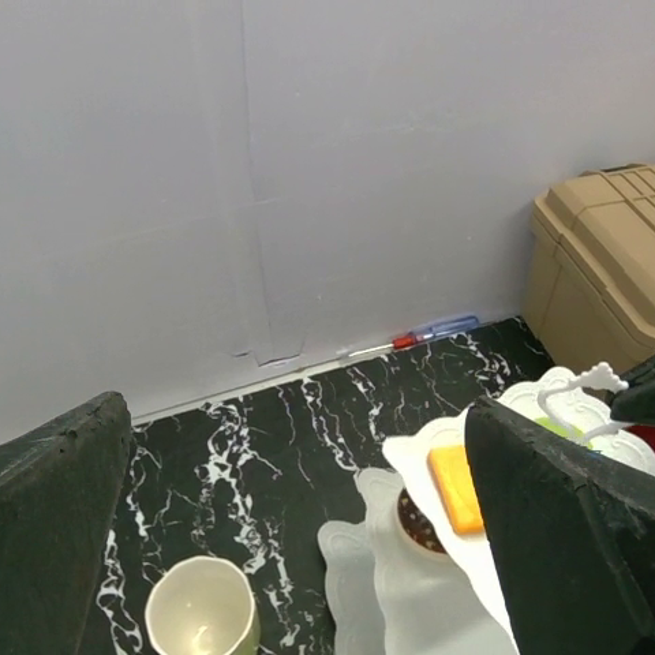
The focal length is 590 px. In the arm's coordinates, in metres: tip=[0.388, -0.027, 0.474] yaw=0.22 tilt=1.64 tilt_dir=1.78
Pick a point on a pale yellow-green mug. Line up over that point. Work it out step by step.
Pale yellow-green mug: pixel (201, 606)
Spot straight below the gripper: below the image
Gap right in the image ≈ -0.094 m
Gap up in the image ≈ 0.083 m
Image right, in the arm's axes = (cos(yaw), sin(yaw)) = (cos(0.22), sin(0.22)) = (0.976, 0.218)
Image up, in the arm's axes = (-sin(yaw), cos(yaw)) = (-0.218, 0.976)
Move = gap right · image right + gap up · image up = -0.094 · (0.976, 0.218) + 0.083 · (-0.218, 0.976) = (-0.110, 0.061) m
New position = tip + move = (0.388, -0.027) + (-0.110, 0.061) = (0.278, 0.034) m
Distance to move = √((-0.110)² + 0.061²) = 0.126 m
Lined up before moving (within 0.02 m)? 0.126 ≥ 0.02, so no
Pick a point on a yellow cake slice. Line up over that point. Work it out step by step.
Yellow cake slice: pixel (445, 457)
Spot straight below the gripper: below the image
Gap right in the image ≈ 0.081 m
Gap up in the image ≈ 0.099 m
Image right, in the arm's axes = (cos(yaw), sin(yaw)) = (cos(0.22), sin(0.22)) = (0.976, 0.218)
Image up, in the arm's axes = (-sin(yaw), cos(yaw)) = (-0.218, 0.976)
Move = gap right · image right + gap up · image up = 0.081 · (0.976, 0.218) + 0.099 · (-0.218, 0.976) = (0.057, 0.114) m
New position = tip + move = (0.388, -0.027) + (0.057, 0.114) = (0.445, 0.087) m
Distance to move = √(0.057² + 0.114²) = 0.127 m
Lined up before moving (within 0.02 m)? 0.127 ≥ 0.02, so no
